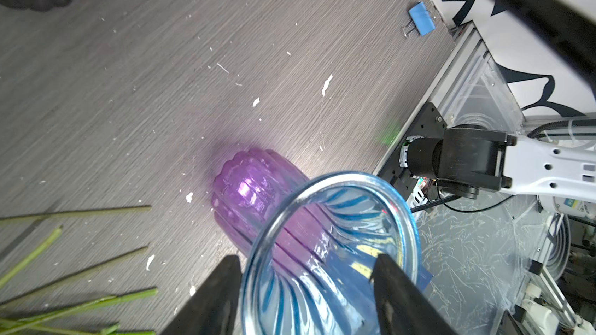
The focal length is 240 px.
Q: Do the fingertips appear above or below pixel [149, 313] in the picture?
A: In the picture, the fingertips are above pixel [149, 313].
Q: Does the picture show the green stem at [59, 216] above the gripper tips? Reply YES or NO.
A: YES.
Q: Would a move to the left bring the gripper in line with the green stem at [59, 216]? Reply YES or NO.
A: YES.
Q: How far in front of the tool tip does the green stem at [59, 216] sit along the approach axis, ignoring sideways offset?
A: 11 centimeters from the fingertips.
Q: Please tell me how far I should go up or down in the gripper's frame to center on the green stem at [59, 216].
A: You'd move 8 centimeters down.
